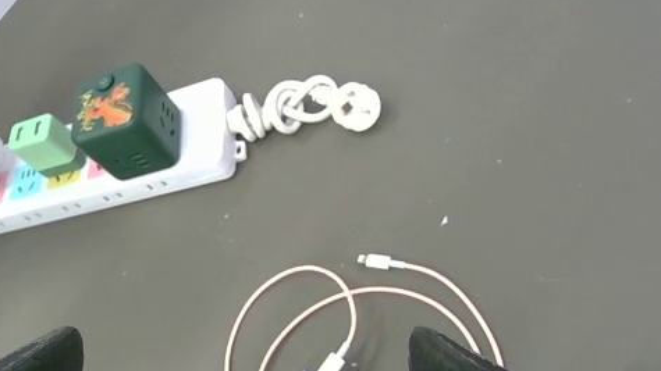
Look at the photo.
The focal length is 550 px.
[INFO] the dark green cube camera depth: 36 centimetres.
[INFO] the dark green cube width, estimated: 8 centimetres.
